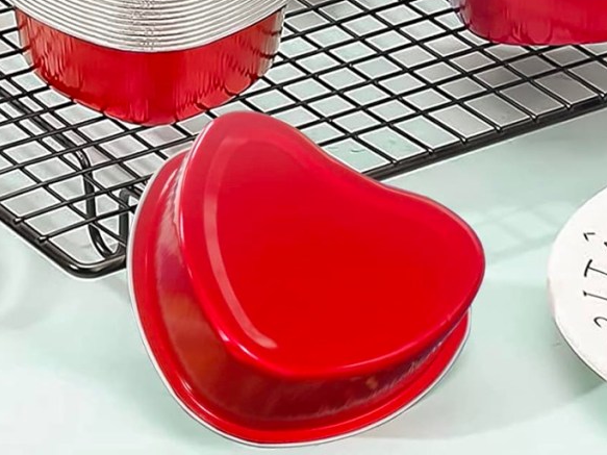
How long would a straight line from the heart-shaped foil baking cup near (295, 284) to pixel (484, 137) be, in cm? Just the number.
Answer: 10.9
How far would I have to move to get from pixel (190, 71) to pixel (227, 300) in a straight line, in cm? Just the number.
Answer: 9.0
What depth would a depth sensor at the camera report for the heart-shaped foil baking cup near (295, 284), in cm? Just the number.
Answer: 89.7
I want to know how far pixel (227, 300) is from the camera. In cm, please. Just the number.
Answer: 88.5
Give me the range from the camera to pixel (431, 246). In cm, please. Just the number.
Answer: 91.9
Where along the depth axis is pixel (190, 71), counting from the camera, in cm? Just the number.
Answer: 95.3
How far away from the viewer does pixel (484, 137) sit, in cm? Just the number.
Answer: 98.9
